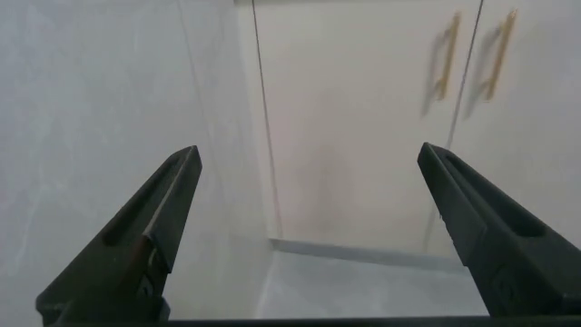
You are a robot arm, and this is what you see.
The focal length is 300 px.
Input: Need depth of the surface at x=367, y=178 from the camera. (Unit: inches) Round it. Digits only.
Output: 27
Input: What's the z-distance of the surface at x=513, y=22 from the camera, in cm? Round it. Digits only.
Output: 49
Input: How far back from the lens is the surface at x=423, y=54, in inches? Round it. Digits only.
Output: 21
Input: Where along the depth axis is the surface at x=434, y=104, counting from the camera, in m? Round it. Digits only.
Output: 0.58
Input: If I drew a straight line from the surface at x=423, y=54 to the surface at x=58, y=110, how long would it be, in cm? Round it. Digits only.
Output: 55
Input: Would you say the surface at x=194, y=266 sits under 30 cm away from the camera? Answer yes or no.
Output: No
